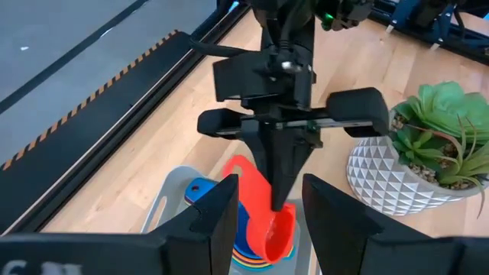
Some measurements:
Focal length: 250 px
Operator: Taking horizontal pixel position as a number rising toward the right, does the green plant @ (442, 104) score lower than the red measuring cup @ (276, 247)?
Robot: no
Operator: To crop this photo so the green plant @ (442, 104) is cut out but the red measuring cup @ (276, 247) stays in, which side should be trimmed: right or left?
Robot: right
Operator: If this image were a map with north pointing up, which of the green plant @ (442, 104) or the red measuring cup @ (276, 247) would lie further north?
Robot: the green plant
